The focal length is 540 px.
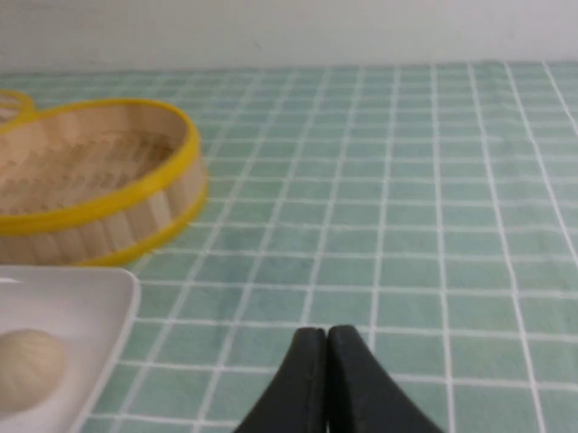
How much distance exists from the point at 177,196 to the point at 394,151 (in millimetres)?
239

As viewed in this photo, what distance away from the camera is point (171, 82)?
834 millimetres

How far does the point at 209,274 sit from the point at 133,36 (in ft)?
1.871

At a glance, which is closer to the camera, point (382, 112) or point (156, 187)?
point (156, 187)

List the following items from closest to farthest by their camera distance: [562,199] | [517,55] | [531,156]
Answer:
[562,199] → [531,156] → [517,55]

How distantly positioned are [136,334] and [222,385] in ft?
0.281

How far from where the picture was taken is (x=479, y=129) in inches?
23.67

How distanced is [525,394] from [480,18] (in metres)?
0.575

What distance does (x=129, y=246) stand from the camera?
1.523 feet

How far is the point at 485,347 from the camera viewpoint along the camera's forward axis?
349 mm

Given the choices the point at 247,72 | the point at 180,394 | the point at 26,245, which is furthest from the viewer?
the point at 247,72

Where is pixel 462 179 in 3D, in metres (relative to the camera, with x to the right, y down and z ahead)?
(0.166, -0.036, 0.522)

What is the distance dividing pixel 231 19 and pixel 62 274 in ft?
1.720

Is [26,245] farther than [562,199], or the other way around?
[562,199]

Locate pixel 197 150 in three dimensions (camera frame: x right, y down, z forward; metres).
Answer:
(-0.085, -0.062, 0.512)

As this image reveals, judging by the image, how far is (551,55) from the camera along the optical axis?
0.747 meters

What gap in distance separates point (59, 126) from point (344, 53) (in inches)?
16.28

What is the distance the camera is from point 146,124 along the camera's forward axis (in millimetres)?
604

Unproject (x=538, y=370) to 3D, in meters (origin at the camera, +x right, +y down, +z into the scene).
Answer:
(0.152, 0.094, 0.329)

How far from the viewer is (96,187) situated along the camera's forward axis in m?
0.527

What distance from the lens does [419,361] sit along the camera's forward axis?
345 millimetres

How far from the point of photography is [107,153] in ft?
1.929

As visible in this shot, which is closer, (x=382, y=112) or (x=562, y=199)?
(x=562, y=199)
